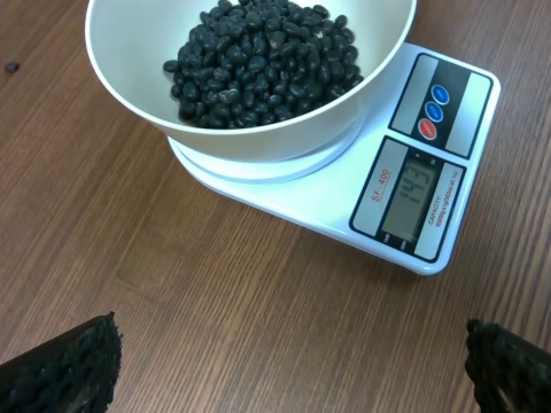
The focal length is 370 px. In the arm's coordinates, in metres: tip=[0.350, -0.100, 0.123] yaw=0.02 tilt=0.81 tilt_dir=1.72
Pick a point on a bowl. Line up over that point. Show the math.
Bowl: at (130, 79)
Going straight down, the gripper lands at: (328, 341)
Gap right in the image ≈ -0.101 m
Gap up in the image ≈ 0.134 m
Image right, in the arm's axes = (cos(yaw), sin(yaw)) = (cos(0.02), sin(0.02)) = (1.000, 0.020)
Image up, in the arm's axes = (-sin(yaw), cos(yaw)) = (-0.020, 1.000)
Move = gap right * image right + gap up * image up = -0.101 * (1.000, 0.020) + 0.134 * (-0.020, 1.000) = (-0.104, 0.132) m
Goal = tip + move = (0.350, -0.100) + (-0.104, 0.132) = (0.246, 0.032) m
Length of the move = sqrt((-0.104)^2 + 0.132^2) = 0.168 m
Lined up before the move (within 0.02 m)? 0.168 >= 0.02, so no
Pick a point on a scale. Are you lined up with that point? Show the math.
Scale: at (427, 172)
Going straight down, the gripper lands at: (328, 341)
Gap right in the image ≈ 0.065 m
Gap up in the image ≈ 0.101 m
Image right, in the arm's axes = (cos(yaw), sin(yaw)) = (cos(0.02), sin(0.02)) = (1.000, 0.020)
Image up, in the arm's axes = (-sin(yaw), cos(yaw)) = (-0.020, 1.000)
Move = gap right * image right + gap up * image up = 0.065 * (1.000, 0.020) + 0.101 * (-0.020, 1.000) = (0.063, 0.102) m
Goal = tip + move = (0.350, -0.100) + (0.063, 0.102) = (0.413, 0.002) m
Length of the move = sqrt(0.063^2 + 0.102^2) = 0.120 m
Lined up (within 0.02 m)? 0.120 >= 0.02, so no
